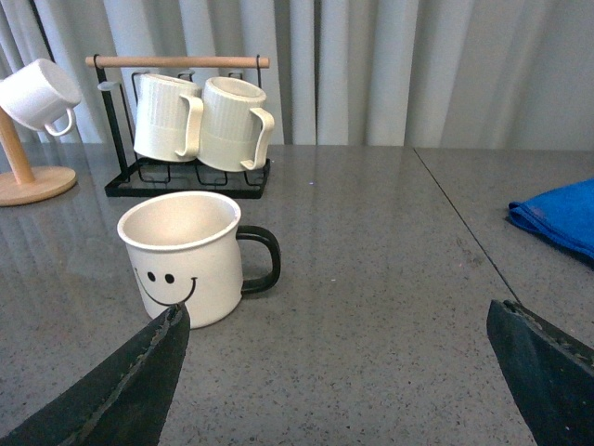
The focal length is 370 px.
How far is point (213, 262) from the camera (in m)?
0.278
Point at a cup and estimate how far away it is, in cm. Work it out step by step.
Position in the image: (187, 255)
Edge pixels: (136, 277), (267, 230)
Size in pixels = √((267 - 136)² + (277 - 230)²) = 139 px
Real size ≈ 10.8 cm
Distance from the camera = focal length × real size / size in pixels = 370 × 10.8 / 139 = 28.7 cm
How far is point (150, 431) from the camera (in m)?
0.080
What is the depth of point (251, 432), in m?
0.231
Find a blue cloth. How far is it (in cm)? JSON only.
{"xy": [557, 218], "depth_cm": 42.2}
